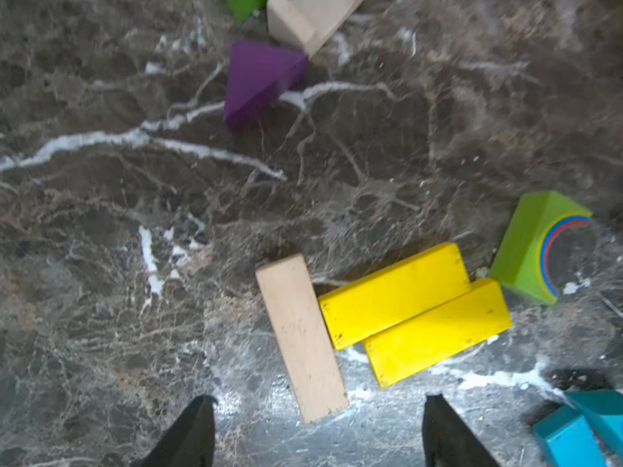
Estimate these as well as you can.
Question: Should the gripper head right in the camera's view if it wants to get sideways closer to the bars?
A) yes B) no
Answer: A) yes

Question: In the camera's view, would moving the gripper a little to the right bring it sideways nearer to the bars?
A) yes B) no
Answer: A) yes

